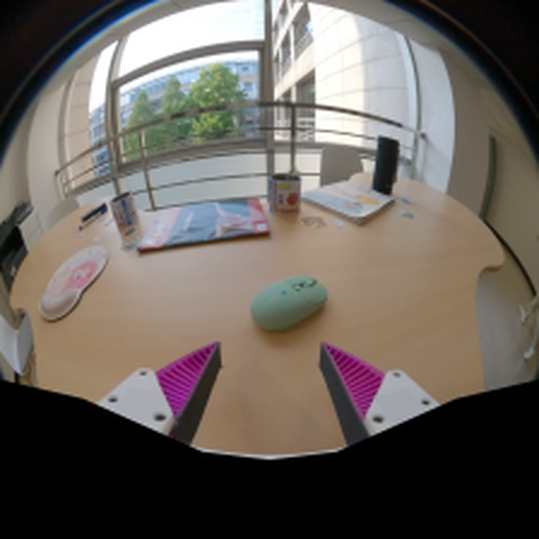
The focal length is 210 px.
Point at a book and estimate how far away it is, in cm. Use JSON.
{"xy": [222, 220], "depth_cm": 44.8}
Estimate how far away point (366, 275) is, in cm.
30.9
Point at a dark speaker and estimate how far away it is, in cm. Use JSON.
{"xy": [386, 164], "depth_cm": 57.0}
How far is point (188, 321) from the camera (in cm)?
24.9
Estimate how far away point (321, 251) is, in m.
0.360
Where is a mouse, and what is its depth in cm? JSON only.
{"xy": [285, 304], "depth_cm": 23.2}
